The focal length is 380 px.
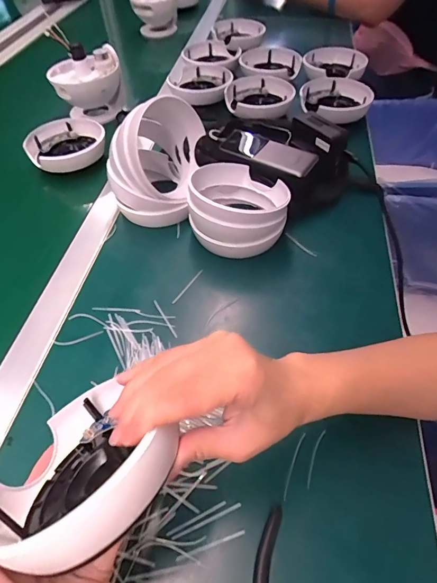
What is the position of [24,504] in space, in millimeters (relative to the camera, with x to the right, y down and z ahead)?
(-116, 128, 226)

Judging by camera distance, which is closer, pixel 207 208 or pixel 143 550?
pixel 143 550

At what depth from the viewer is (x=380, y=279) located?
1.371 feet

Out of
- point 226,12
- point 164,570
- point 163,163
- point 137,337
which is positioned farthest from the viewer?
point 226,12

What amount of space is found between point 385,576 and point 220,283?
28.3 cm

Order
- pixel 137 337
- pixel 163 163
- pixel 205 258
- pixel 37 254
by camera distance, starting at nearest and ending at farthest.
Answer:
pixel 137 337, pixel 205 258, pixel 163 163, pixel 37 254

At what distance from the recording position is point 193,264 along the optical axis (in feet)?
1.41

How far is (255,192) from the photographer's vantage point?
485 millimetres

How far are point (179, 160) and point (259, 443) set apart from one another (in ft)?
1.37

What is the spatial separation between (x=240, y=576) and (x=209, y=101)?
66.9 cm

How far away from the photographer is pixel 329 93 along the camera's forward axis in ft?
2.19

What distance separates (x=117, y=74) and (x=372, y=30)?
937mm

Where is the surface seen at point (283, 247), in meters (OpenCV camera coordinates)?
(0.079, -0.053, 0.462)

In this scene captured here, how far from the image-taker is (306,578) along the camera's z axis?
0.863 feet

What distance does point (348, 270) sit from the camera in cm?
43.5

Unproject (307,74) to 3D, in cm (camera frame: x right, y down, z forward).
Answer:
(16.9, -41.3, 71.8)

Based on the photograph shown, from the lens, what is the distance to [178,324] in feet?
1.28

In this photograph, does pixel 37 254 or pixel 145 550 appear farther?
pixel 37 254

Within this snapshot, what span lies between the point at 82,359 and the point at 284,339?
7.97 inches

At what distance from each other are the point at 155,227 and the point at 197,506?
0.33 m

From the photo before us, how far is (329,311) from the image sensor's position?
1.325 feet

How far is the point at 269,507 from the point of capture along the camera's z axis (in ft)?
0.92

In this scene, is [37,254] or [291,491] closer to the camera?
[291,491]
